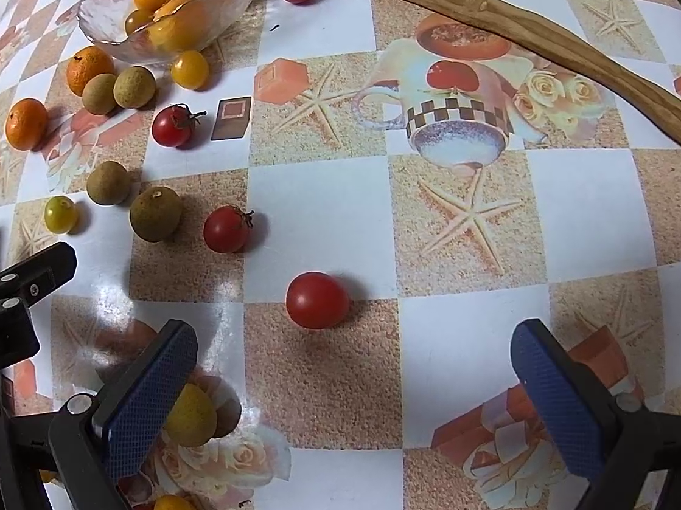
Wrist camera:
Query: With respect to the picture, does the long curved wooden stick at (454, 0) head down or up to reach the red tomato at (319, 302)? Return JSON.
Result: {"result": "down"}
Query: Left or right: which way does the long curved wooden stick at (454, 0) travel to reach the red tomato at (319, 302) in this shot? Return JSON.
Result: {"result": "left"}
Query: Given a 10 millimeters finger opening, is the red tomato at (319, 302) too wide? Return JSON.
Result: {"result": true}
